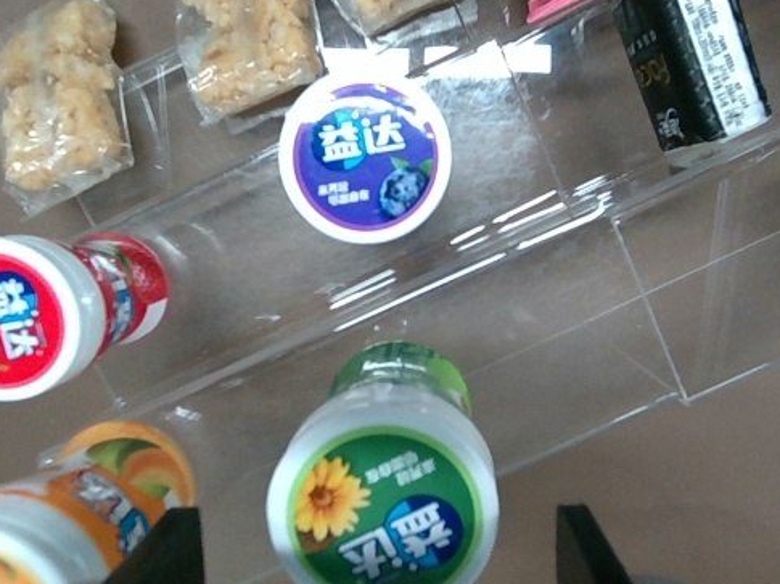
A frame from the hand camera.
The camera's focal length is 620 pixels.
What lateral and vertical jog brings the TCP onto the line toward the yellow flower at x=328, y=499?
left 0.012 metres / up 0.009 metres
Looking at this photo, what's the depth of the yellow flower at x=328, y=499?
about 0.143 metres
